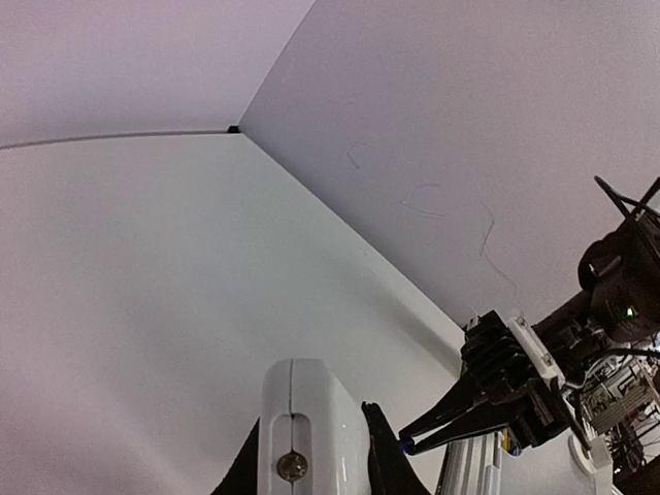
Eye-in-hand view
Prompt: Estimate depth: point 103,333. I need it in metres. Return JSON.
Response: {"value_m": 0.278}

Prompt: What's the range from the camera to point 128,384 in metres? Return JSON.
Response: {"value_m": 0.259}

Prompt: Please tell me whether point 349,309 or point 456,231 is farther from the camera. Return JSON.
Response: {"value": "point 456,231"}

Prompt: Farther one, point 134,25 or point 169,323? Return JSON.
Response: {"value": "point 134,25"}

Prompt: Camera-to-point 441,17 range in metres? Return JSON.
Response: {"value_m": 0.596}

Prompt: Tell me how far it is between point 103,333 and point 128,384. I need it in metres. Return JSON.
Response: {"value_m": 0.055}

